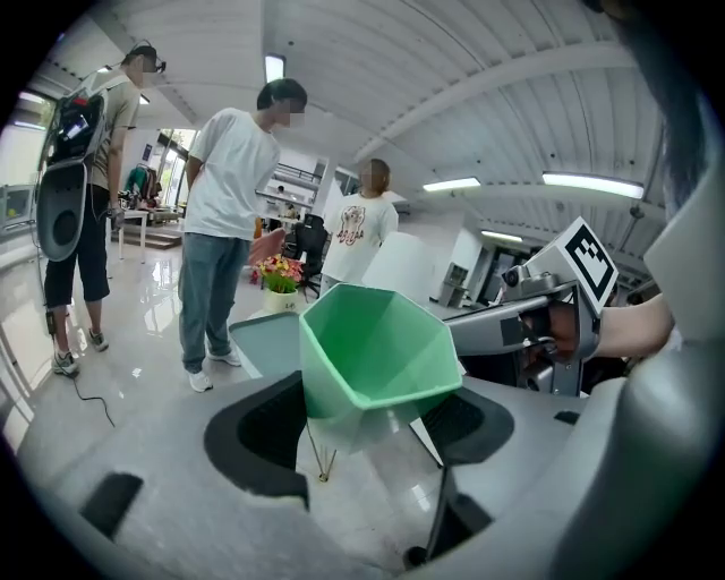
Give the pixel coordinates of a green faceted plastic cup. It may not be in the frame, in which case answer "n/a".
(380, 346)
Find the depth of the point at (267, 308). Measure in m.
0.53
